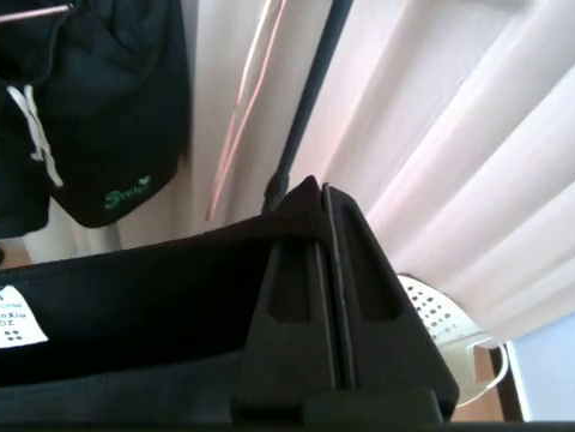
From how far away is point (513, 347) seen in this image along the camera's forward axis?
1.39m

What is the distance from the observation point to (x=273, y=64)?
72.0 cm

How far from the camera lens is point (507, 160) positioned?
786 mm

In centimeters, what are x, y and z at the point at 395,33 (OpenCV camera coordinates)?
(18.6, -31.2, 66.8)

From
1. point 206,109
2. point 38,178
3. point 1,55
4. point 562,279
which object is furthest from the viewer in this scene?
point 562,279

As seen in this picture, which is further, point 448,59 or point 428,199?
point 428,199

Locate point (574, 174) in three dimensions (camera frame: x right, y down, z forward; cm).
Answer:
(58.3, -8.4, 78.9)

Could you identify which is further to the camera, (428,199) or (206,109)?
(428,199)

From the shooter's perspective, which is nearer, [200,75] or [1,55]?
[1,55]

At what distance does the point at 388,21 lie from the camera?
65.0 cm

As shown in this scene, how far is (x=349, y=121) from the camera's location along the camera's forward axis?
0.83 meters

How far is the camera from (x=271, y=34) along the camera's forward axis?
68.3cm

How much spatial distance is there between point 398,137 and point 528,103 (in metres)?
0.23

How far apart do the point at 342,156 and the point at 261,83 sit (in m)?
0.25

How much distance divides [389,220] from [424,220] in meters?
0.09

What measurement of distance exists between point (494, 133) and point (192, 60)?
22.47 inches

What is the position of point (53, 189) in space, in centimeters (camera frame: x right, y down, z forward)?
(-37.4, -4.3, 63.1)

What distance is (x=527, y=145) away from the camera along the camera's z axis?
75.4 cm

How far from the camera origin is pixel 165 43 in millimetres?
593

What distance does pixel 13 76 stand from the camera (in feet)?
1.53

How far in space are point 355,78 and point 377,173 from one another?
214 millimetres

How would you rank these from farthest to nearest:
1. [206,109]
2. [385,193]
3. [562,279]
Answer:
[562,279] > [385,193] > [206,109]

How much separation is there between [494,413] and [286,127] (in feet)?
4.17
